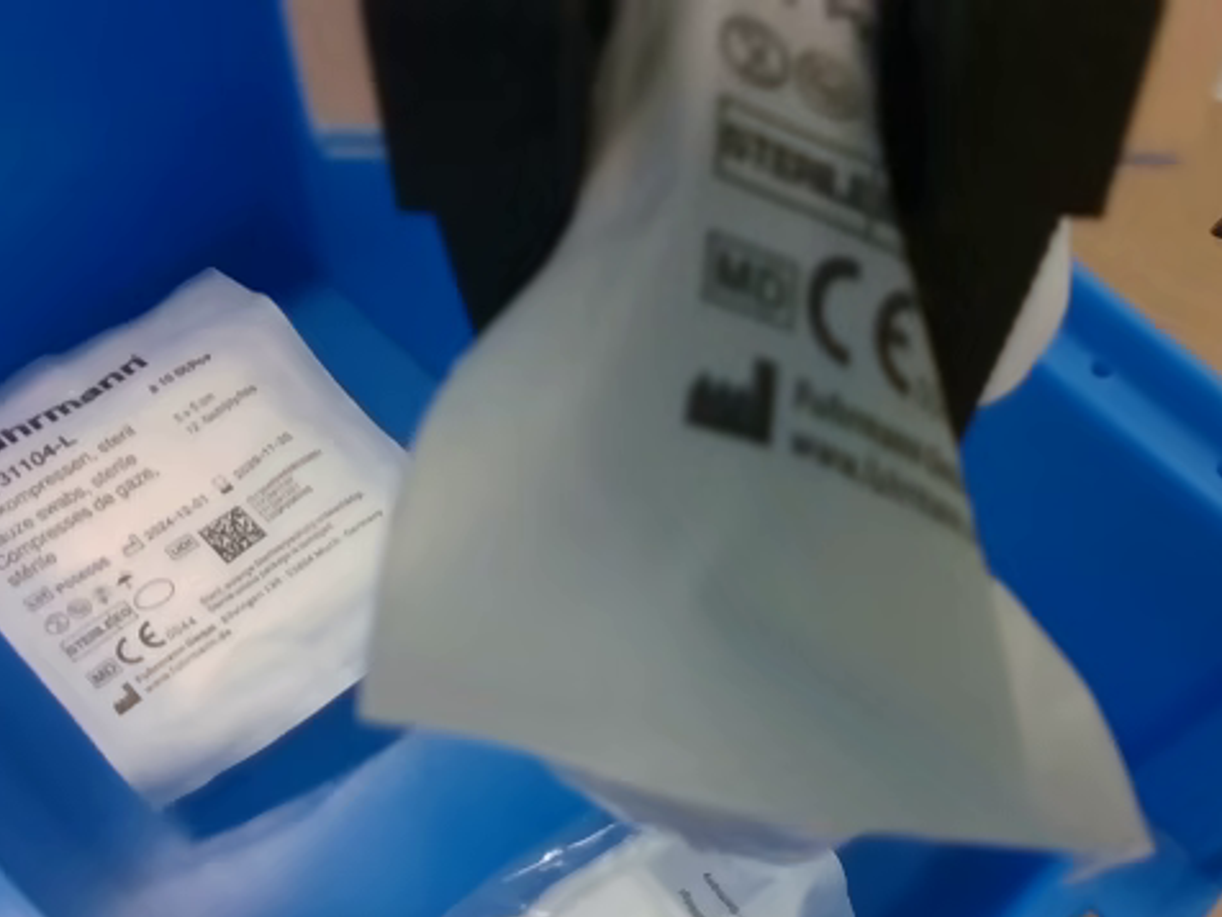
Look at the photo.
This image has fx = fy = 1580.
From the image, the width of the white packet located at (163, 507) is estimated at seven centimetres.
The camera sees the white packet located at (163, 507) at a depth of twenty-seven centimetres.
